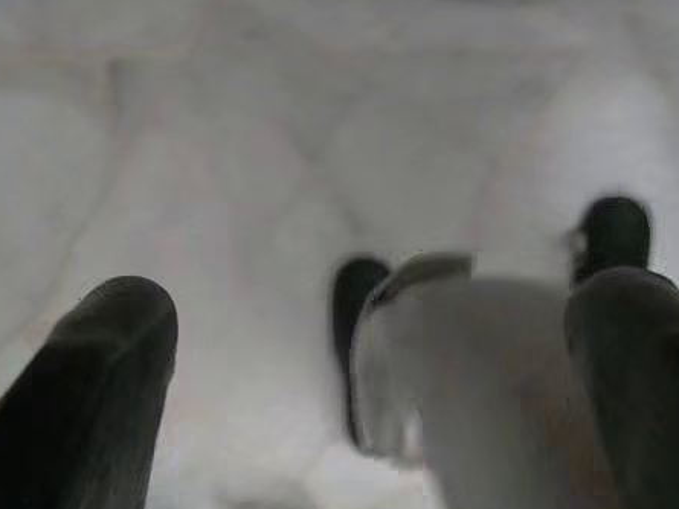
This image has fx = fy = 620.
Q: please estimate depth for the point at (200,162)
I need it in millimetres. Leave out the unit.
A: 574
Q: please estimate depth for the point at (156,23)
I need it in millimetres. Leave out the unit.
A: 562
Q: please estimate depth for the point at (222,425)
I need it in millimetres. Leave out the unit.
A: 598
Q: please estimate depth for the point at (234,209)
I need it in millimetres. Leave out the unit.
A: 580
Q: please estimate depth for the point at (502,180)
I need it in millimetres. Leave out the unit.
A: 584
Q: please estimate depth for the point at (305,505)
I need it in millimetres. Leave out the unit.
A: 610
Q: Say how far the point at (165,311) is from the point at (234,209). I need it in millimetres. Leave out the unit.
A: 493
